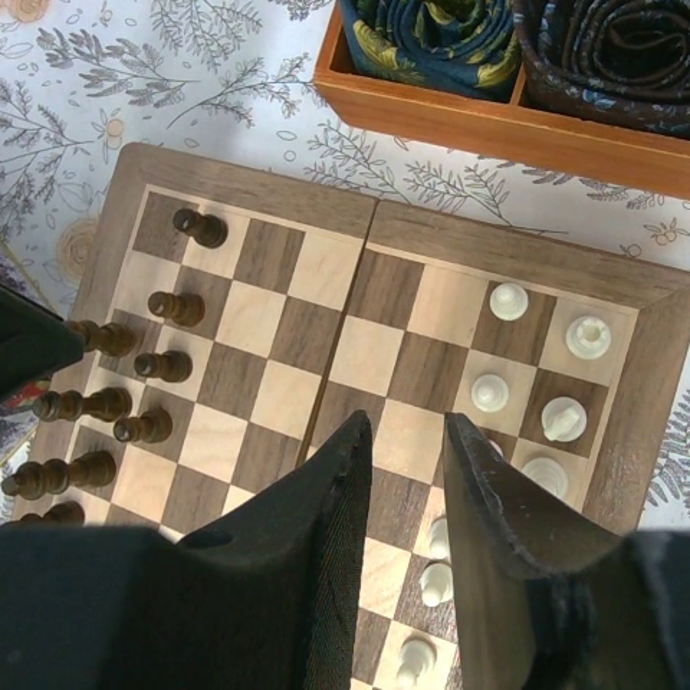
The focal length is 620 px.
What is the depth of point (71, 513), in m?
0.304
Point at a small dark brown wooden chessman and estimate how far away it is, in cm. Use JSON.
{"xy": [61, 406], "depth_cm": 26.5}
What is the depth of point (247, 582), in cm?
4.4
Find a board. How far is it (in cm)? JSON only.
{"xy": [385, 338], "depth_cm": 27.6}
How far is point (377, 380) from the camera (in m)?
0.275
